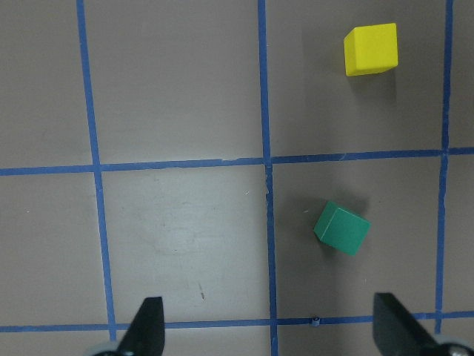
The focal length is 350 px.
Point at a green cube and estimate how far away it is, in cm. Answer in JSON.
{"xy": [339, 228], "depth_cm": 43.8}
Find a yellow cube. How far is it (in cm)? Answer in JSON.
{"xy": [371, 48], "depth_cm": 40.8}
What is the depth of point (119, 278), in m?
0.512
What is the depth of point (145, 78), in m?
0.465
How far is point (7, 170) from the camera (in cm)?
49.1
